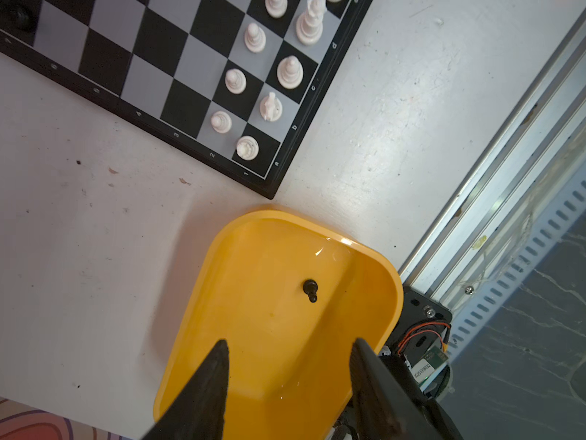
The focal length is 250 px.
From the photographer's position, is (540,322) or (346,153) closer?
(346,153)

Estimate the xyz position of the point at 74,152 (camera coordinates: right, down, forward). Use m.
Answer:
(-0.194, -0.056, 0.213)

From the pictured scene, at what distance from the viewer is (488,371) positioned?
0.320 metres

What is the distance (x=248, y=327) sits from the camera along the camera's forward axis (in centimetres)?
27.8

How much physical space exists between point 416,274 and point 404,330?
2.47 inches

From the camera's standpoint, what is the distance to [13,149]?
0.209 m

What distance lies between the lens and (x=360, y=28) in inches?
7.93

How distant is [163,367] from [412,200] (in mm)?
332

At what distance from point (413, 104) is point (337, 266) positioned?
0.525 ft

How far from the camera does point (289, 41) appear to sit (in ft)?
0.608

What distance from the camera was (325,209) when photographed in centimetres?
24.5

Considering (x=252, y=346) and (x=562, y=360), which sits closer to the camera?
(x=252, y=346)

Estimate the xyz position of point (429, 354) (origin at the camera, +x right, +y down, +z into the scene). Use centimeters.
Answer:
(15.8, 14.5, 29.1)

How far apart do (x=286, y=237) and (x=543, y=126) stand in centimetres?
26.3

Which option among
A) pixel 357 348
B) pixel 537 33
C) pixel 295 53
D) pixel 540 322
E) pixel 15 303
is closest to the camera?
pixel 357 348

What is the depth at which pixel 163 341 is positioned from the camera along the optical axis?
28.0cm

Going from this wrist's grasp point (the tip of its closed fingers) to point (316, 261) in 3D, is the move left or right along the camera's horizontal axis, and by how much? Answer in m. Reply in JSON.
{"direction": "right", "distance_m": 0.027}

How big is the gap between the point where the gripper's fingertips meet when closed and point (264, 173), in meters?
0.149

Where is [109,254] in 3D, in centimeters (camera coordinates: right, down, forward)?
(-18.6, 3.3, 24.4)

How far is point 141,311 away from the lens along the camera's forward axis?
0.266 m

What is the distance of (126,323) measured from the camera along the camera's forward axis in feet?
0.885

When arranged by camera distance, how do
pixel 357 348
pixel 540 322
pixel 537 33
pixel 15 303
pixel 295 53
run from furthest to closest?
pixel 540 322
pixel 15 303
pixel 537 33
pixel 295 53
pixel 357 348

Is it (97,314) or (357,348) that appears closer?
(357,348)

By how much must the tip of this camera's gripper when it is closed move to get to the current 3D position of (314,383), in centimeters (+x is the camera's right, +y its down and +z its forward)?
(2.7, 12.3, 18.7)

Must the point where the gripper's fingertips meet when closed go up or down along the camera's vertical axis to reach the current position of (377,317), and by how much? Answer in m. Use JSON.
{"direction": "down", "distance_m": 0.033}

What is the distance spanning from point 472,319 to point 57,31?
1.530 ft

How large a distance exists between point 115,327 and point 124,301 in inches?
1.37
